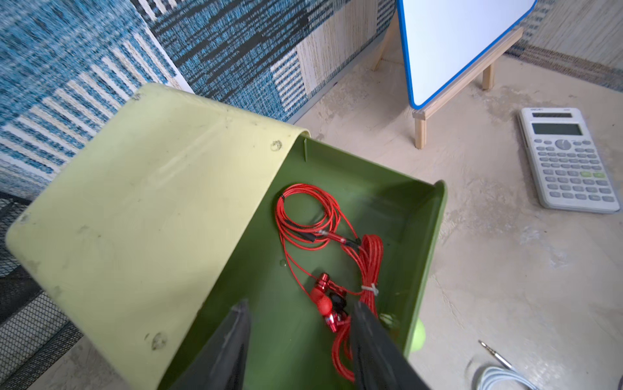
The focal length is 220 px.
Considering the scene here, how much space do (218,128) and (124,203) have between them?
0.272ft

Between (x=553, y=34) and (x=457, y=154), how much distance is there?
1.067 ft

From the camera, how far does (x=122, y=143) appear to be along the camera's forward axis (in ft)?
0.593

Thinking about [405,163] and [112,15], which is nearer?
[112,15]

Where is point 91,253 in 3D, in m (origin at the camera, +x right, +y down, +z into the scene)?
(-0.137, 0.039, 0.143)

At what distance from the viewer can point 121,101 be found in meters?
0.283

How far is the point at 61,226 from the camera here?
0.156 metres

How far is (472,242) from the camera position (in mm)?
312

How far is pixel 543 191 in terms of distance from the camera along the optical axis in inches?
12.26

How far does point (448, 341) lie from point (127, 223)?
36.1 cm

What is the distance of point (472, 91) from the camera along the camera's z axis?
0.420 meters

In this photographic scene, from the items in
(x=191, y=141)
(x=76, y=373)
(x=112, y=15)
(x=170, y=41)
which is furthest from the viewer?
(x=76, y=373)

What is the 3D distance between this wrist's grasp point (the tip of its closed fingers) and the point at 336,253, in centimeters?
11.2

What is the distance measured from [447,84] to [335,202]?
0.264 m

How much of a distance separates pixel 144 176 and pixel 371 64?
50.8cm

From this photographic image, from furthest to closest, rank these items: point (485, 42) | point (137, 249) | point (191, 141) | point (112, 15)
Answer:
point (485, 42) > point (112, 15) > point (191, 141) > point (137, 249)

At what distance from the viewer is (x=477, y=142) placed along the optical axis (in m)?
0.375

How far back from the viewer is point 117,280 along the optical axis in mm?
132

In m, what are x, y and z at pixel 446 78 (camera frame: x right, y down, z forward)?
(0.208, -0.148, 0.311)

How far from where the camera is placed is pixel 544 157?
0.329 metres

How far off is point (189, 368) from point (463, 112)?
51.2 cm

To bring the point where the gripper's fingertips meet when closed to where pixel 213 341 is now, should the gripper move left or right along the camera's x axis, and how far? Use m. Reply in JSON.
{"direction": "left", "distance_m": 0.029}

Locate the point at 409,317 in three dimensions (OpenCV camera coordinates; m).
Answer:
(0.063, 0.069, 0.126)

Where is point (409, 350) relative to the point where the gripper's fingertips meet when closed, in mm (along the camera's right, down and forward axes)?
(58, 31, 22)

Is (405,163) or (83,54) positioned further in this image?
(405,163)

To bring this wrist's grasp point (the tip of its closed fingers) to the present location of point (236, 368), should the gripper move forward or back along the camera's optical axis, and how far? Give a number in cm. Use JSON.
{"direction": "back", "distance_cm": 2.4}

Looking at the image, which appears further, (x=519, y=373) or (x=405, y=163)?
(x=405, y=163)
